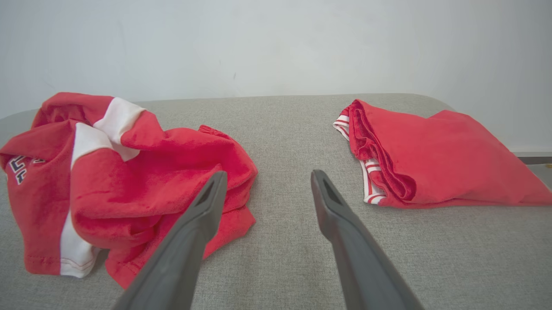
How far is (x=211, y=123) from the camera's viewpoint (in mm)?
340

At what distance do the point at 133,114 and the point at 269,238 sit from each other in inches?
6.49

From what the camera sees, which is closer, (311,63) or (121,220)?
(121,220)

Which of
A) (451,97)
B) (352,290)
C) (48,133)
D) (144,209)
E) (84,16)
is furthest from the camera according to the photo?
(451,97)

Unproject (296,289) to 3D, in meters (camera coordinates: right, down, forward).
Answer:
(0.016, 0.097, 0.167)

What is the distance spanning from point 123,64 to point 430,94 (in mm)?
858

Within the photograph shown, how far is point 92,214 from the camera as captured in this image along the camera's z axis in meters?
0.13

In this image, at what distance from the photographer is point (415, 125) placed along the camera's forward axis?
10.31 inches

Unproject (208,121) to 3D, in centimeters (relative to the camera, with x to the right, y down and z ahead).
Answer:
(-11.3, -8.1, 34.9)

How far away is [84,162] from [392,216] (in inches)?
10.40

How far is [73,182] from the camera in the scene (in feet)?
0.45

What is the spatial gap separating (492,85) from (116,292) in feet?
2.97

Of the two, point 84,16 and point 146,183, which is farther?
point 84,16

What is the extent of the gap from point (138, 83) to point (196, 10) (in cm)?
26.7

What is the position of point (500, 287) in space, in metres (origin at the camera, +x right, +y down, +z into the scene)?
(0.183, 0.097, 0.158)

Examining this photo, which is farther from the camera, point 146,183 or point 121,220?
point 146,183

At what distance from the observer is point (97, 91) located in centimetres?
59.9

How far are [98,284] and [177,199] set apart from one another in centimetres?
11.6

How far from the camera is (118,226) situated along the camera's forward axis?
0.459 ft

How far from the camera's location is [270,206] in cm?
21.8

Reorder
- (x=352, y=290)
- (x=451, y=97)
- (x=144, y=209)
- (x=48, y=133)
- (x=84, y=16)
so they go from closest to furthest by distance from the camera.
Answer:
(x=352, y=290) < (x=144, y=209) < (x=48, y=133) < (x=84, y=16) < (x=451, y=97)

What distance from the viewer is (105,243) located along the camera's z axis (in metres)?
0.14

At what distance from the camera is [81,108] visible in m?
0.18
